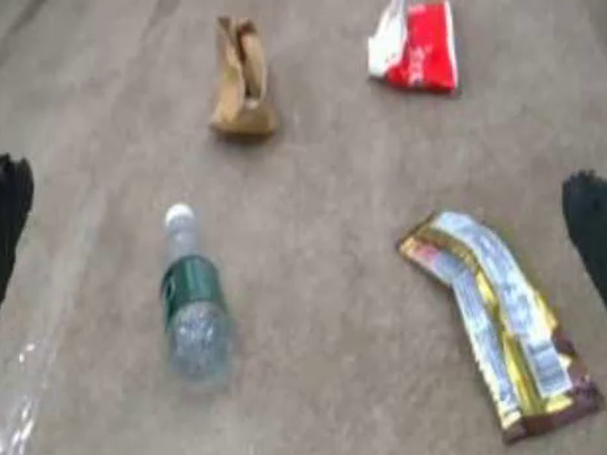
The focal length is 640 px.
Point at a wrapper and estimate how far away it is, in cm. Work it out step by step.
Position in the image: (502, 320)
Edge pixels: (466, 338), (543, 295)
Size in pixels = √((543 − 466)² + (338 − 295)²) = 88 px
Physical size ≈ 7.0 cm
Depth = focal length × physical size ÷ size in pixels = 640 × 7.0 ÷ 88 = 50.9 cm
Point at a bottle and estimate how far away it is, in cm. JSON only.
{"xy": [195, 307], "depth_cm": 56.1}
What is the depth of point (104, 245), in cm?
75.5
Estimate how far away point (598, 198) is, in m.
0.12
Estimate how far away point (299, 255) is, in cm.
65.4
